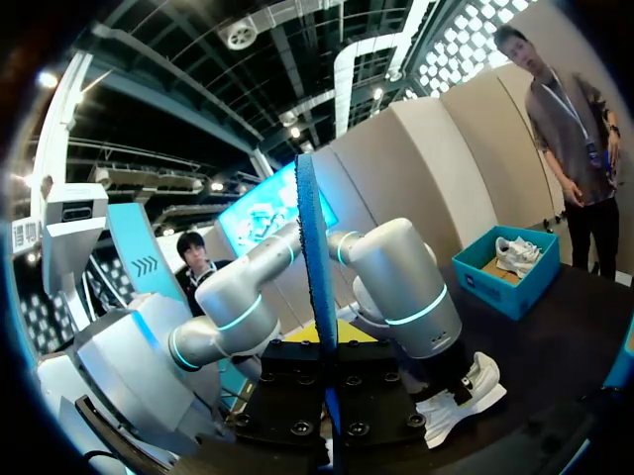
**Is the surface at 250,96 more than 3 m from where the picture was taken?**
Yep

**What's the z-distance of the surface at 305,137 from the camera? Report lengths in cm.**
About 654.8 cm

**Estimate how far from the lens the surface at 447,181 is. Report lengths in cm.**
About 159.5 cm

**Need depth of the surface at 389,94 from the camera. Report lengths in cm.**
About 505.5 cm

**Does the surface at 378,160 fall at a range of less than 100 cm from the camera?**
Nope

